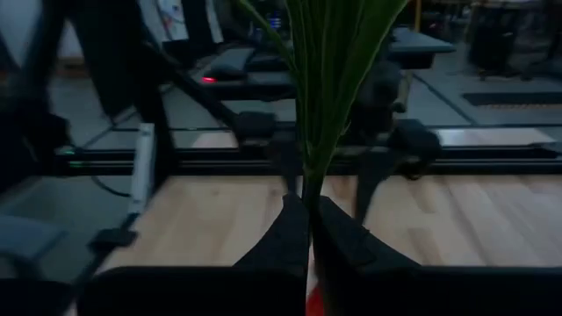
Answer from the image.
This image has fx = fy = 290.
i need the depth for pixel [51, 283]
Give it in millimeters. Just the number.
354
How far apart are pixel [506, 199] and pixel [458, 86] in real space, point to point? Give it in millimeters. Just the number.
3628
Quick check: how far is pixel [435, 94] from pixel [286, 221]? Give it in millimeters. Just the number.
3700
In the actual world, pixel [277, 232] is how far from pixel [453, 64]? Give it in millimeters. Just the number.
5226
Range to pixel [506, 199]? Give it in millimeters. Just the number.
437
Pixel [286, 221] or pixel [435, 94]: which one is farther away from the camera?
pixel [435, 94]
